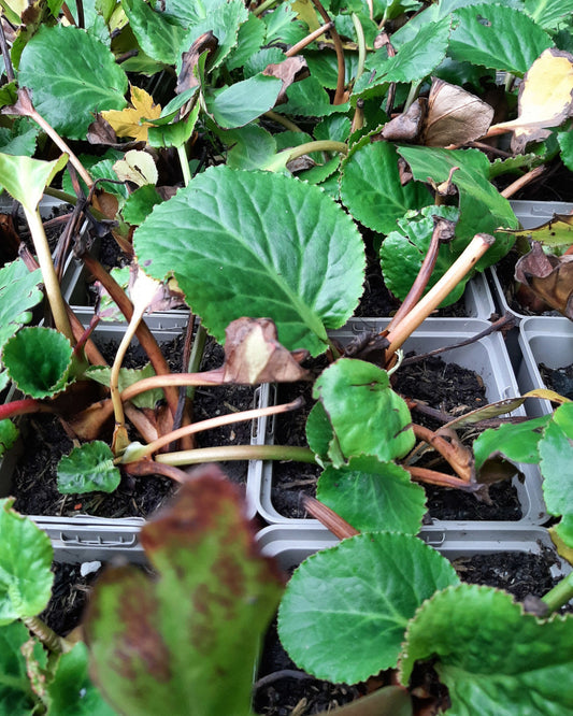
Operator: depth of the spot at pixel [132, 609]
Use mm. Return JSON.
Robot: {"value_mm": 202}
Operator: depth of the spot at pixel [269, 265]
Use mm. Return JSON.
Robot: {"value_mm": 368}
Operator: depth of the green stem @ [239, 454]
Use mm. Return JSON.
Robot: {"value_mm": 366}
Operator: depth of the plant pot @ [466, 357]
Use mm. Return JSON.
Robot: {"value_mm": 454}
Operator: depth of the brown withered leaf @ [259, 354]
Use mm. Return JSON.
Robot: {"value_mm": 307}
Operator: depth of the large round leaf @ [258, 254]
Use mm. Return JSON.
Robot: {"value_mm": 367}
